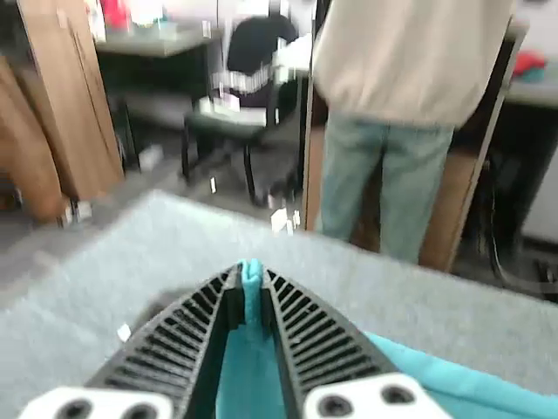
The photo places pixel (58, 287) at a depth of 1.9 feet.
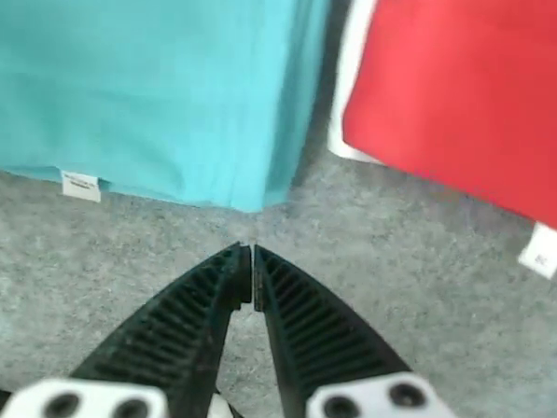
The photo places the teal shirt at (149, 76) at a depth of 0.5 feet.
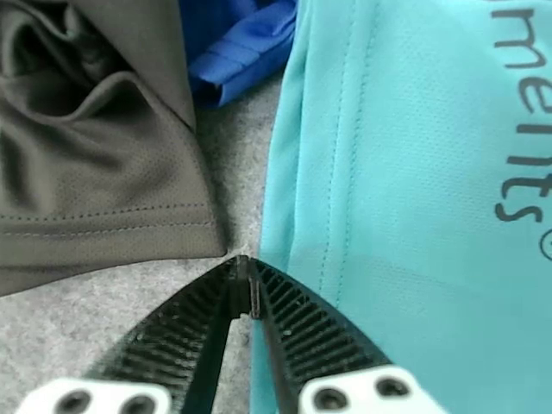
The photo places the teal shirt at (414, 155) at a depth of 0.4 feet.
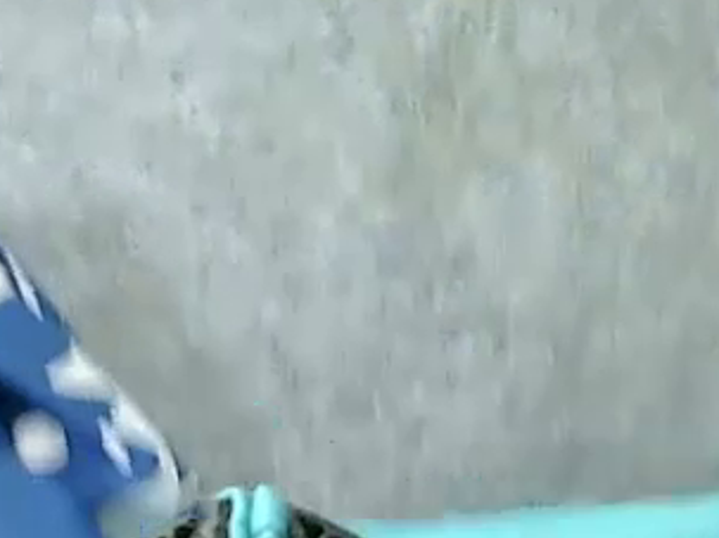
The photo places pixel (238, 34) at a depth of 0.9 feet.
